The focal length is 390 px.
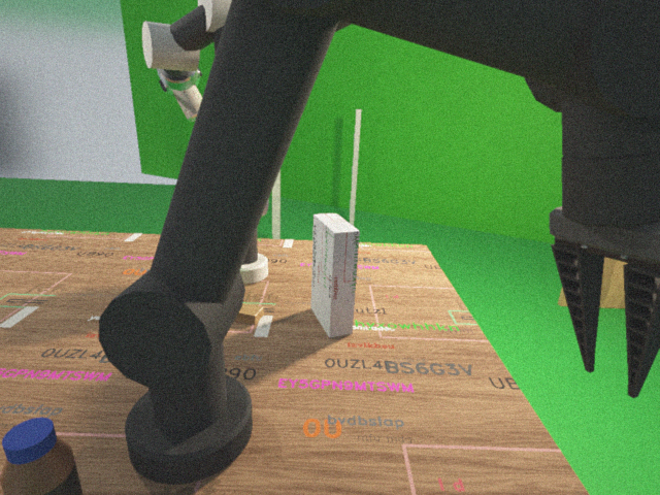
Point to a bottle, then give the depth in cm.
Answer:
(38, 461), 27.9 cm

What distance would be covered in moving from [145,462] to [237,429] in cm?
8.1

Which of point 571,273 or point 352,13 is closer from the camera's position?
point 352,13

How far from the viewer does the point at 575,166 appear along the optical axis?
289mm

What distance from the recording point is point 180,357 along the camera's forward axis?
1.030 feet

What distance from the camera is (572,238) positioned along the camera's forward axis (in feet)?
1.096

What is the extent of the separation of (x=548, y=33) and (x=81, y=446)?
524 mm

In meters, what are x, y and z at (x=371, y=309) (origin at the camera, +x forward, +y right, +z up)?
(0.669, 0.071, -0.106)

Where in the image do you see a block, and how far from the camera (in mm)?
(250, 314), 607 mm

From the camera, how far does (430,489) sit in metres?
0.361

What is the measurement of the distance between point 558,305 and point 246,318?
7.527 ft

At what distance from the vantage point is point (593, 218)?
0.288 m

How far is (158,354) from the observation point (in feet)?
1.031

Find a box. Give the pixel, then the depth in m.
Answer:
(334,273), 0.548 m

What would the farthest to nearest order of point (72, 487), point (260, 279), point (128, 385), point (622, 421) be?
point (622, 421)
point (260, 279)
point (128, 385)
point (72, 487)

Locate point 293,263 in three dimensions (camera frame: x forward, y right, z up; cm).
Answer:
(84.3, -7.9, -3.4)

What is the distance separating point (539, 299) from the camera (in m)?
2.403

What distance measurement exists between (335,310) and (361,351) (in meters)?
0.067

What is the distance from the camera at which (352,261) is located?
0.551 m
